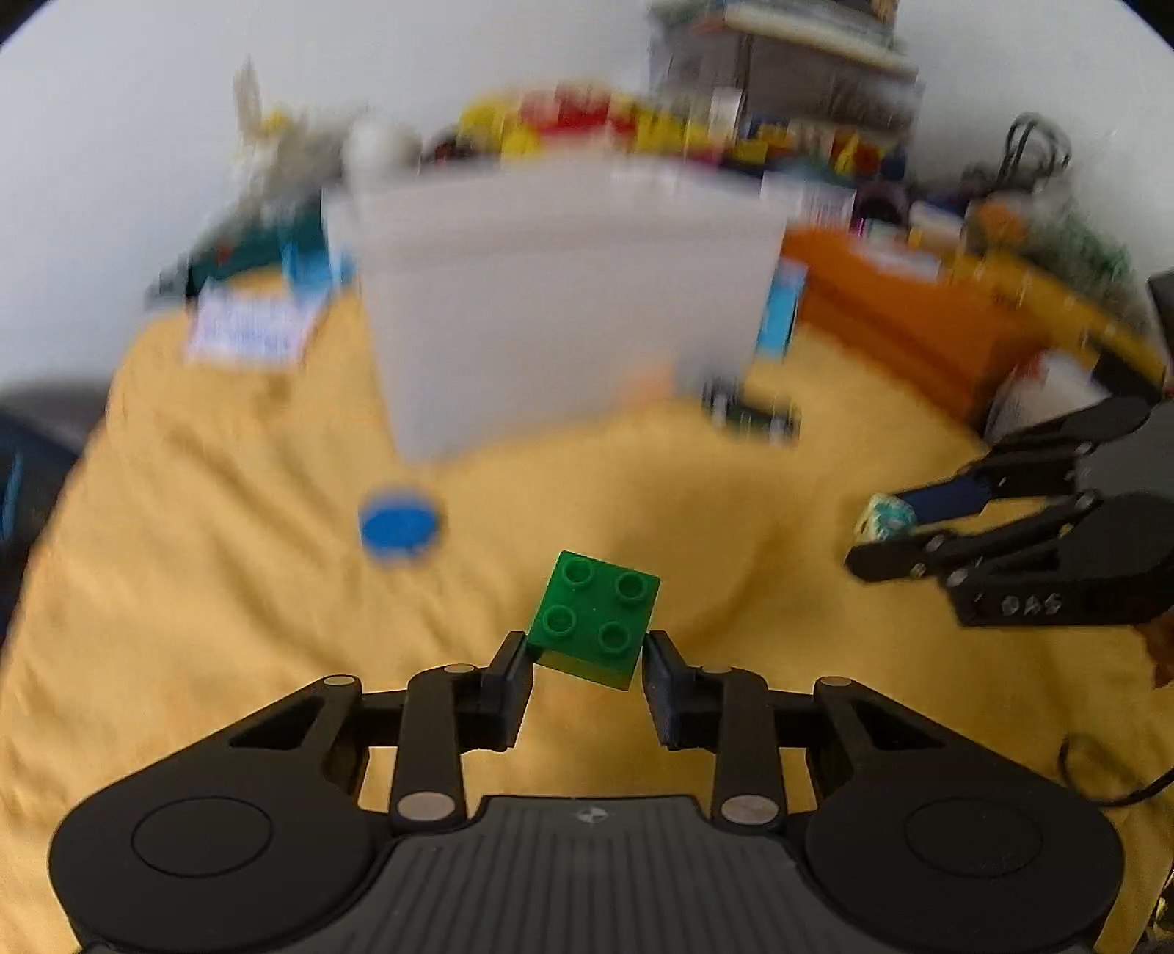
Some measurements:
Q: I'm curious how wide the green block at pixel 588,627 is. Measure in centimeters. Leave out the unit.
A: 2.7
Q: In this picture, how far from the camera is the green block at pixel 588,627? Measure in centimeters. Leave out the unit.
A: 13.5
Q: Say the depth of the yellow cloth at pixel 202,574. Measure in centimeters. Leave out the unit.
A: 21.0
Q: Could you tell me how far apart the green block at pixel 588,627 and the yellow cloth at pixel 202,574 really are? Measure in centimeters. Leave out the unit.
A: 19.6
